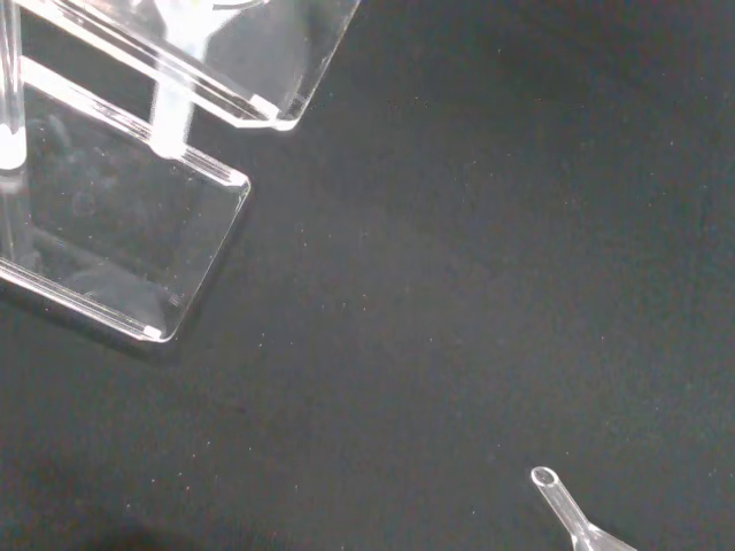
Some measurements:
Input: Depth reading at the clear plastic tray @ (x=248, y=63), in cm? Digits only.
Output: 17.4
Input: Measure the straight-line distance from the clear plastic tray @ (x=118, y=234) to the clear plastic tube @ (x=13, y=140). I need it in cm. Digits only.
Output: 5.8
